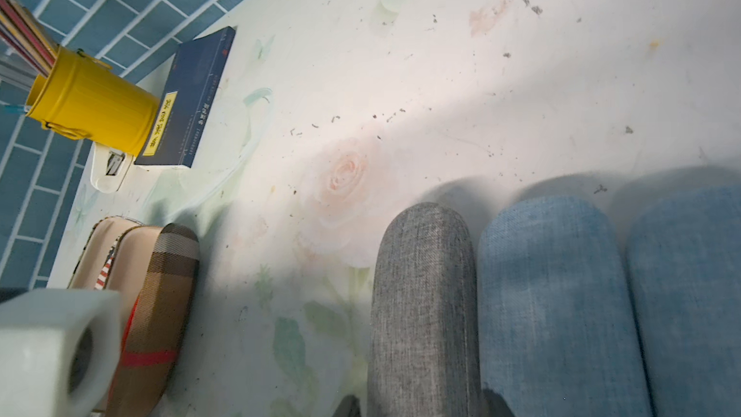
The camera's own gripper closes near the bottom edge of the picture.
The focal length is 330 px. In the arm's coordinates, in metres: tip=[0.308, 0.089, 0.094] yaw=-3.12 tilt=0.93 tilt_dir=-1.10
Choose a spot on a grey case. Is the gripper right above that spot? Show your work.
Grey case: pixel (422, 322)
Spot straight below the gripper: (479, 386)
Offset right in the picture ≈ -0.024 m
Offset up in the picture ≈ 0.025 m
Picture right, in the arm's axes = (cos(yaw), sin(yaw)) = (cos(-3.12), sin(-3.12)) = (-1.000, -0.022)
Picture up, in the arm's axes = (-sin(yaw), cos(yaw)) = (0.022, -1.000)
Move = offset right × picture right + offset up × picture up = -0.024 × (-1.000, -0.022) + 0.025 × (0.022, -1.000) = (0.025, -0.024) m
Goal = tip + move = (0.308, 0.089) + (0.025, -0.024) = (0.333, 0.065) m
Length of the move = √(0.025² + (-0.024)²) = 0.035 m
Lined up (within 0.02 m)? 0.035 ≥ 0.02, so no
